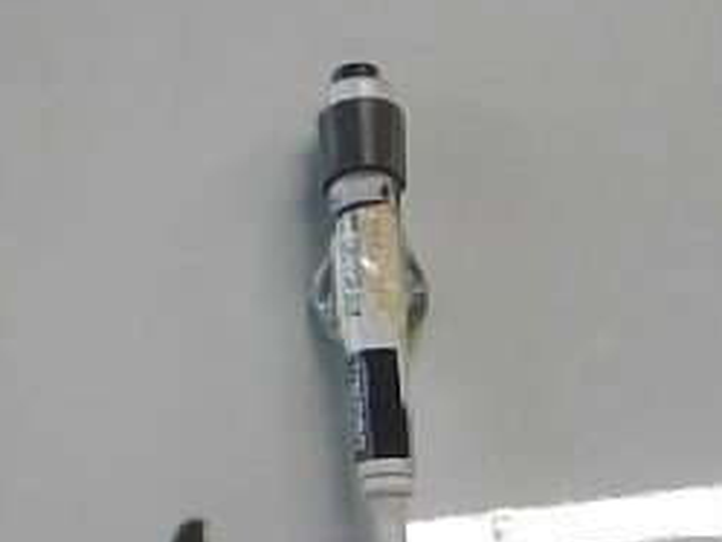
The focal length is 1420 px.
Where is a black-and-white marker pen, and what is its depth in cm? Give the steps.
Position in the image: (369, 320)
Edge pixels: (371, 65), (371, 526)
Apparent size = 526 - 65 = 461 px
Actual size ~ 12.0 cm
Depth = focal length * actual size / apparent size = 1420 * 12.0 / 461 = 37.0 cm
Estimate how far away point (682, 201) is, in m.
0.380
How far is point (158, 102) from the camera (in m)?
0.401
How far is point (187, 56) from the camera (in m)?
0.404
